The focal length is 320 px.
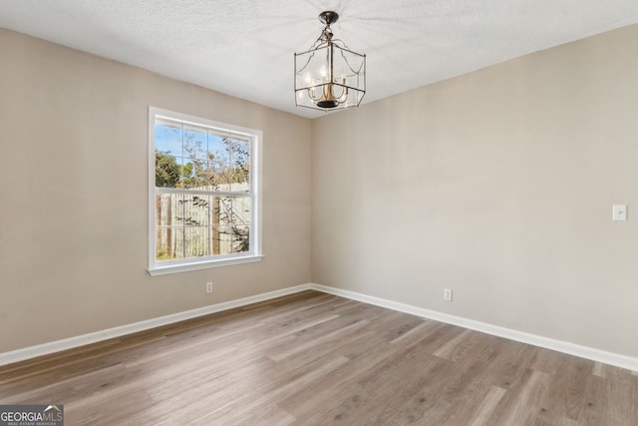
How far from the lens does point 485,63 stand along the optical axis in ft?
10.3

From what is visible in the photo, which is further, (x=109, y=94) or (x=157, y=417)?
(x=109, y=94)

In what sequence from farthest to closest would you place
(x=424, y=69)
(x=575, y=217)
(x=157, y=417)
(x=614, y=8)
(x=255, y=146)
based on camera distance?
(x=255, y=146) → (x=424, y=69) → (x=575, y=217) → (x=614, y=8) → (x=157, y=417)

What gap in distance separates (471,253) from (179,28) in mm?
3369

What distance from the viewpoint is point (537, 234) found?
2.91 metres

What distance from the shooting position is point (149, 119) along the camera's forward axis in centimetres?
328

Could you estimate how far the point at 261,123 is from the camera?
430 centimetres

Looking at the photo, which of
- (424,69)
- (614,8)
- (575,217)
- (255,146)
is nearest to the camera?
(614,8)

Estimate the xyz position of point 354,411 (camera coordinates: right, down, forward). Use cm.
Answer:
(22, 122, 197)

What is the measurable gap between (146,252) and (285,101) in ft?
8.04

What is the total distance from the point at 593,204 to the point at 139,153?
4.15m

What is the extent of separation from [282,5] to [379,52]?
1.05 m

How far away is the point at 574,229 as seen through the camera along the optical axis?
271cm

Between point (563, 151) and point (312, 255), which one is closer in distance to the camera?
point (563, 151)

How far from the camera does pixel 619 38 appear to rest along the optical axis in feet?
8.31

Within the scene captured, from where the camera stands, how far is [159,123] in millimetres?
3471

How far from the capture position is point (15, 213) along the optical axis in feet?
8.38

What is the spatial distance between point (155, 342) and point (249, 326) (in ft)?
2.89

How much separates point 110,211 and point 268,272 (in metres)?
2.05

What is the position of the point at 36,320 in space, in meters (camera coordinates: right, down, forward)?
(-2.34, 0.89, 2.65)

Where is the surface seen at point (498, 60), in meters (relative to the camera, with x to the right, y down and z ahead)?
(1.73, -1.46, 3.07)

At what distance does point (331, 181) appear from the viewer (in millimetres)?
4691

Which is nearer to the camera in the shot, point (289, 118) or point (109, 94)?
point (109, 94)
